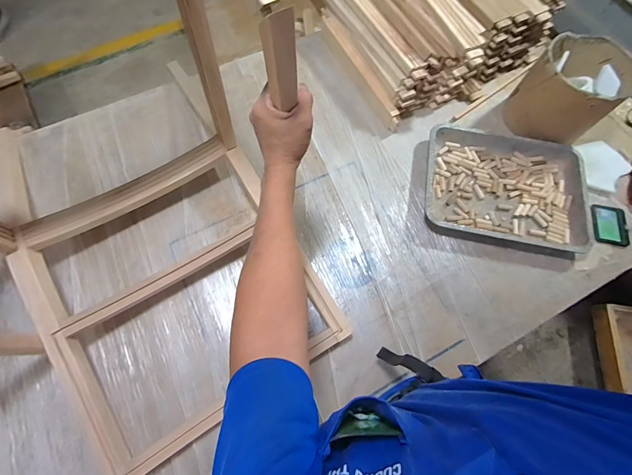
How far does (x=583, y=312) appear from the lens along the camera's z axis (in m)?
1.449

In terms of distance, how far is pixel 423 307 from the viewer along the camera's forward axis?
742 millimetres

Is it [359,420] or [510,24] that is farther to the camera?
[510,24]

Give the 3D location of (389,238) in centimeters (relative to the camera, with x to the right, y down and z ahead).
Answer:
(17.7, 0.0, 79.0)

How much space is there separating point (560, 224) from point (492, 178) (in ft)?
0.623

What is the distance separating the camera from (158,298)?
721mm

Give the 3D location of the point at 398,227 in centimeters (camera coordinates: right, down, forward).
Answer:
(20.0, -2.6, 79.8)

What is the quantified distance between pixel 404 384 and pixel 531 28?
971 mm

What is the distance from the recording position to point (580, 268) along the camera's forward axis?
2.550 ft

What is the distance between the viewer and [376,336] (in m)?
0.714

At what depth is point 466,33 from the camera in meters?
0.755

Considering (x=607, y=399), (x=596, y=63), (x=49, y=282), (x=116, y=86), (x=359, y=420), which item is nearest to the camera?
(x=607, y=399)

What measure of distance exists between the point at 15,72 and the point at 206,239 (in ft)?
5.968

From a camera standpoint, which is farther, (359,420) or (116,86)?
(116,86)

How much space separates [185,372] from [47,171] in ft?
2.039

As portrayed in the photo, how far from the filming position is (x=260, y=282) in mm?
383

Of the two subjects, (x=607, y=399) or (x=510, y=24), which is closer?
(x=607, y=399)

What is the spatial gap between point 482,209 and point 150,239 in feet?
2.634

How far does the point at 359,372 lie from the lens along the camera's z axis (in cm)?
69.6

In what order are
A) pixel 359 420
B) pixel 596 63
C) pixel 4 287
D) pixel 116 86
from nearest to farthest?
pixel 359 420
pixel 4 287
pixel 596 63
pixel 116 86

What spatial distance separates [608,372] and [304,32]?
2.164m

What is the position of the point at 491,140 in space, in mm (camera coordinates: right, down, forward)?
(465, -258, 859)

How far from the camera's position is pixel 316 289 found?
27.01 inches
